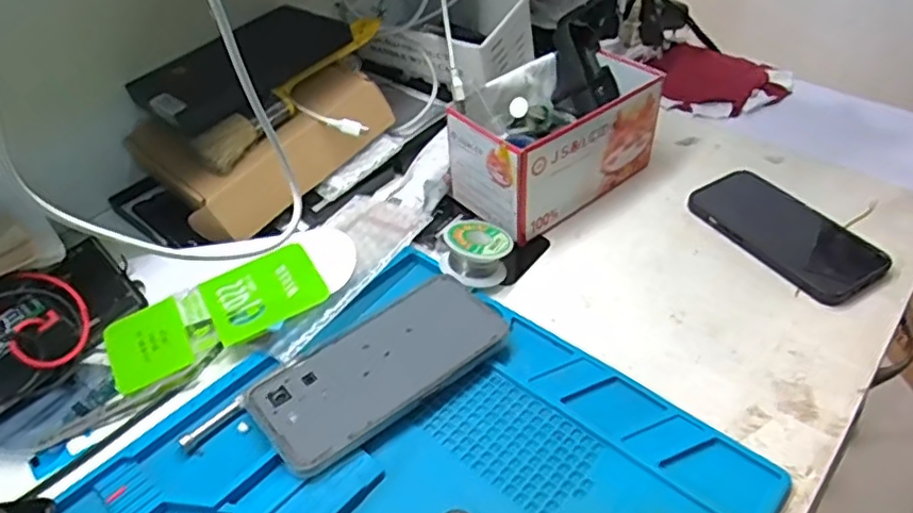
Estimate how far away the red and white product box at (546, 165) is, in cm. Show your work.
Opposite edges: (455, 199), (663, 72)
Actual span ≈ 21.6 cm
Span in pixels = sqrt((663 - 455)^2 + (199 - 72)^2) = 244 px
Focal length ≈ 660 px
Depth = focal length * actual span / span in pixels = 660 * 21.6 / 244 = 58.4 cm
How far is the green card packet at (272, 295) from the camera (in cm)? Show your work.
Opposite edges: (211, 319), (318, 271)
Actual span ≈ 8.8 cm
Span in pixels = sqrt((318 - 211)^2 + (319 - 271)^2) = 117 px
Depth = focal length * actual span / span in pixels = 660 * 8.8 / 117 = 49.6 cm
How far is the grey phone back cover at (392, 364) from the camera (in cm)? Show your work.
Opposite edges: (269, 441), (480, 299)
Actual span ≈ 17.2 cm
Span in pixels = sqrt((480 - 269)^2 + (441 - 299)^2) = 254 px
Depth = focal length * actual span / span in pixels = 660 * 17.2 / 254 = 44.7 cm
